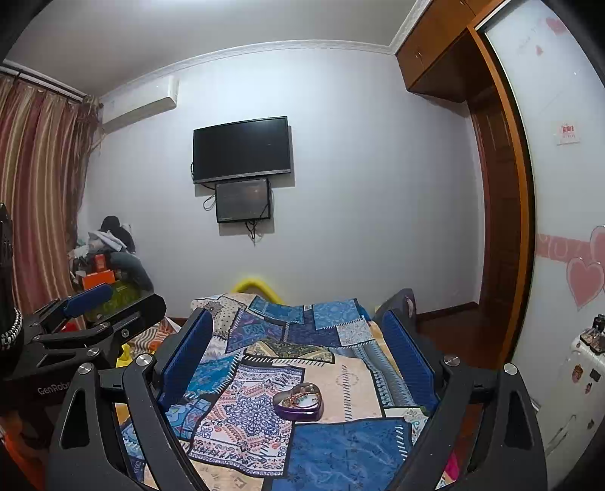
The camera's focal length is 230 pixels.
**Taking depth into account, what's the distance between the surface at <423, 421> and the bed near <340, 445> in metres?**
0.150

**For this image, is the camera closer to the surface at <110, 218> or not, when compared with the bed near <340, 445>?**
no

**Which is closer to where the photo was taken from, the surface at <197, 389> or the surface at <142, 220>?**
surface at <197, 389>

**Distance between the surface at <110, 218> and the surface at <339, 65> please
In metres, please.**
2.410

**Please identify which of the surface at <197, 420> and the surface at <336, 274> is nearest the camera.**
surface at <197, 420>

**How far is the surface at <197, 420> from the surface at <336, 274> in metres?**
1.489

